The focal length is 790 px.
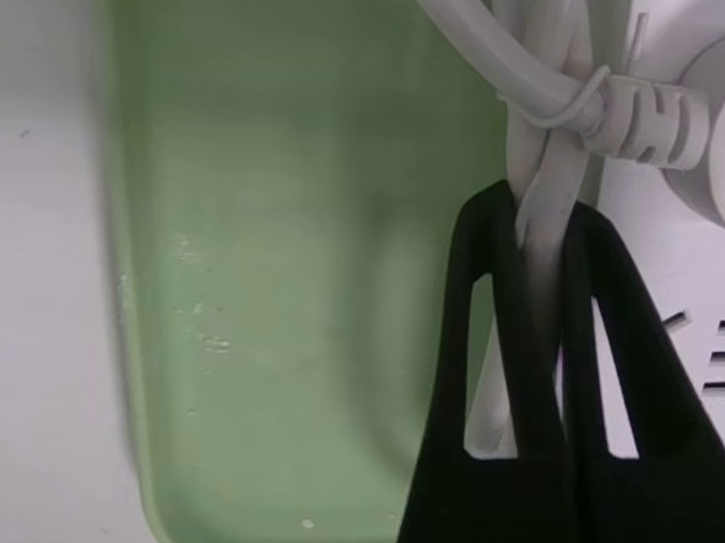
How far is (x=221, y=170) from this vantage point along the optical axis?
0.166 meters

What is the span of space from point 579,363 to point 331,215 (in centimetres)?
8.3

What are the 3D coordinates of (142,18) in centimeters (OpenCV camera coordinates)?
(-4.1, -4.8, 15.3)

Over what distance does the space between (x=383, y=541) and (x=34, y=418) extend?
0.090 metres

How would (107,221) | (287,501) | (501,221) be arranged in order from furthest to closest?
(287,501), (107,221), (501,221)

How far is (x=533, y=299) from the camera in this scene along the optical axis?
0.115 m

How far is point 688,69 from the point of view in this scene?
4.58 inches

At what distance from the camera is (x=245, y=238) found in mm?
173

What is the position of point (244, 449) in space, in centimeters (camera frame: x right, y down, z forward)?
(-2.7, 4.2, 19.7)

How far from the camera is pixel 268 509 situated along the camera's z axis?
0.672 feet

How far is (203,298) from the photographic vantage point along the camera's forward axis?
17.8 centimetres

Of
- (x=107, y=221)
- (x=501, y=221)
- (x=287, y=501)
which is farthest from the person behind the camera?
(x=287, y=501)

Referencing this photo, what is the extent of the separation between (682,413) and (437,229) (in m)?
0.092

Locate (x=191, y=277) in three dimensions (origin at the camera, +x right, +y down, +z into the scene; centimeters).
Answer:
(-3.6, 0.1, 17.6)

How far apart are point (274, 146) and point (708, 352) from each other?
94 millimetres

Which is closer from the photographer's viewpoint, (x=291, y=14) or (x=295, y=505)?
(x=291, y=14)

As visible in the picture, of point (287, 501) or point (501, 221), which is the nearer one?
point (501, 221)

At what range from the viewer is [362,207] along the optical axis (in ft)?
0.557

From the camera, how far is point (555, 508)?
0.250 feet

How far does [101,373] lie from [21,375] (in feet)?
0.056

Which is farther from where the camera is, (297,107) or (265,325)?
(265,325)

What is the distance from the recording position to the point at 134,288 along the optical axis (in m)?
0.178

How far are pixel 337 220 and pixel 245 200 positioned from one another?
1.9 cm
